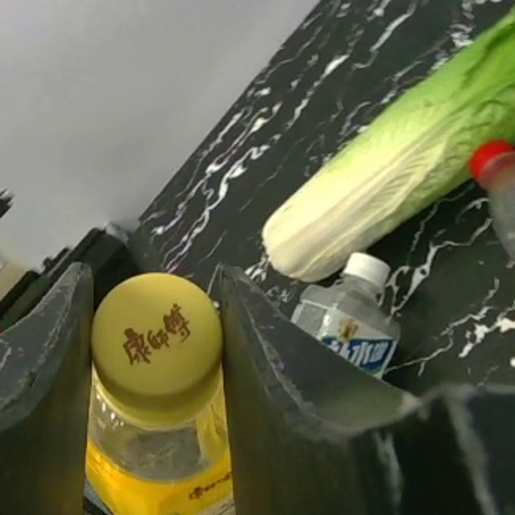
If the photo is trimmed a little at a time from the top, which of the red cap @ x=496, y=148 or the yellow cap @ x=157, y=333 gets cut off first?
(1) the yellow cap (2) the red cap
2
If the red cap @ x=496, y=148 is towed to the right on screen, is it being pulled toward the yellow cap @ x=157, y=333?
(1) no (2) yes
1
Sweeping your gaze up the frame from its lower edge, which would you notice first, the white cap @ x=365, y=267 or the red cap @ x=496, y=148?
(1) the red cap (2) the white cap
2
After trading the spots of the yellow cap @ x=157, y=333 and the white cap @ x=365, y=267, which way would the white cap @ x=365, y=267 have moved in the picture, right or left?
(1) right (2) left
2
Which direction of camera yaw, left or right, would bring the white cap @ x=365, y=267 closer to the middle of the image?
(1) right (2) left
1
Sweeping sideways from the photo's centre, which direction gets you to the red cap @ x=496, y=148 before you hit the edge, left or right?
(1) right (2) left
1
